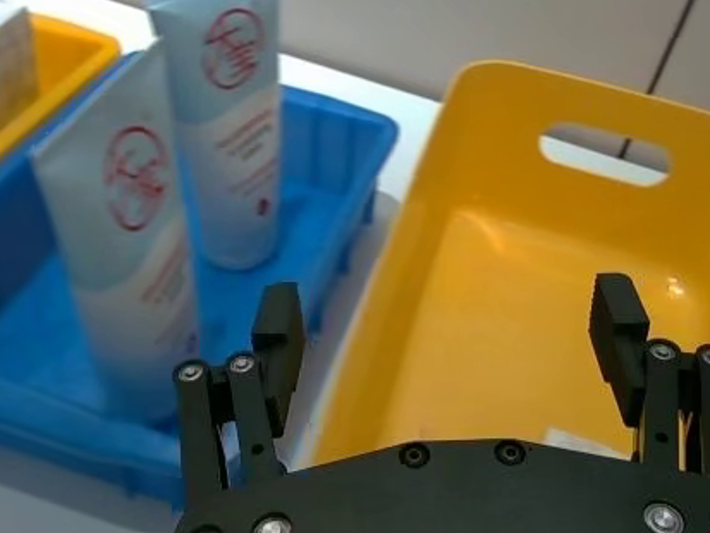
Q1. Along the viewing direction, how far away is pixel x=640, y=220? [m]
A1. 0.385

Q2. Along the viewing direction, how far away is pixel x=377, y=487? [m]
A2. 0.118

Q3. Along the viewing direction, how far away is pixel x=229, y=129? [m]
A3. 0.332

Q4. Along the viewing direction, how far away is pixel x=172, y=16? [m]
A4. 0.275

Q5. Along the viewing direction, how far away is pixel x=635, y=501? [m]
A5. 0.110

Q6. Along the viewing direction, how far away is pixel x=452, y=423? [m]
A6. 0.345

